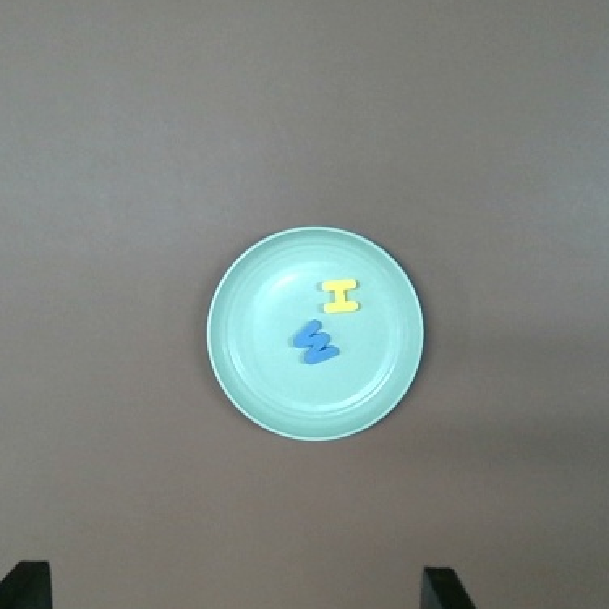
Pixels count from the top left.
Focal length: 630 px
What's the forward offset of the mint plate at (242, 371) from the fingertips along the tool axis? Reply in plain English.

Projected onto the approach axis, the distance from the fingertips to the mint plate comes to 445 millimetres.

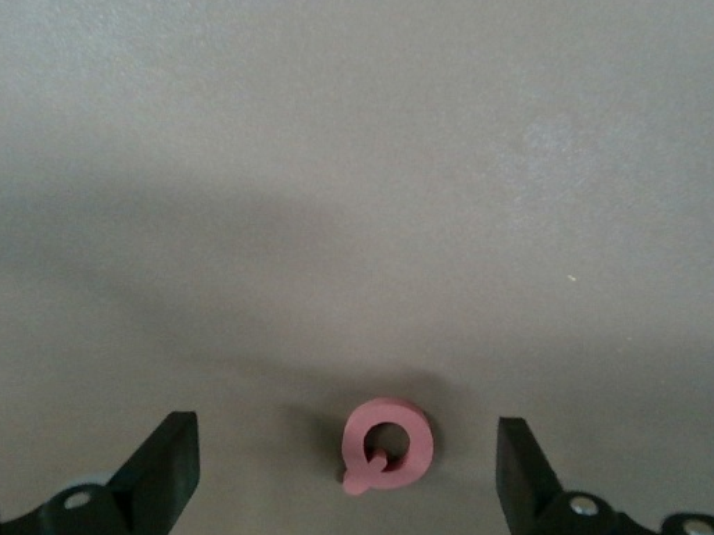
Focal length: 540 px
What's the forward offset of the small pink letter at (385, 443) from the fingertips along the tool axis? Reply in plain English.

Projected onto the approach axis, the distance from the fingertips to the small pink letter at (385, 443) comes to 31 millimetres.

